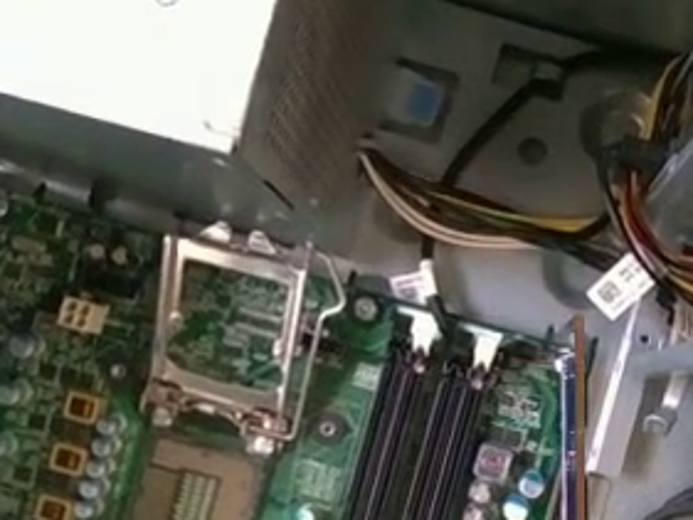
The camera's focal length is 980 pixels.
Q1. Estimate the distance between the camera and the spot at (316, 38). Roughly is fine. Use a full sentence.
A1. From where the picture was taken, the spot at (316, 38) is about 25cm away.

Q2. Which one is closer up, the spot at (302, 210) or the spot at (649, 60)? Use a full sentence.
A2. Comparing the spot at (302, 210) and the spot at (649, 60), the smaller distance from the camera belongs to the spot at (302, 210).

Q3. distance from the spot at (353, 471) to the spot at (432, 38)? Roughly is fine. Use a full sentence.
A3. The direct distance between the spot at (353, 471) and the spot at (432, 38) works out to 16cm.

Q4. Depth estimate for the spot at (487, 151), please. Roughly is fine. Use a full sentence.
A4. In camera coordinates, the spot at (487, 151) has a depth of 35cm.

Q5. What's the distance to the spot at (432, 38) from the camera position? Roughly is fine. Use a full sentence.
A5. Seen from the camera, the spot at (432, 38) lies at a depth of 36cm.

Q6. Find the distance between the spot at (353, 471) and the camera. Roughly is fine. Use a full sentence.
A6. Seen from the camera, the spot at (353, 471) lies at a depth of 33cm.

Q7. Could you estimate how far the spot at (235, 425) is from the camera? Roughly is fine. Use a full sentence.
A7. The camera depth at the spot at (235, 425) is 34cm.

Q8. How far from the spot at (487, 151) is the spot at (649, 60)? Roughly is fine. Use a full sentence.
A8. Measured point to point, the spot at (649, 60) and the spot at (487, 151) are 7cm apart.

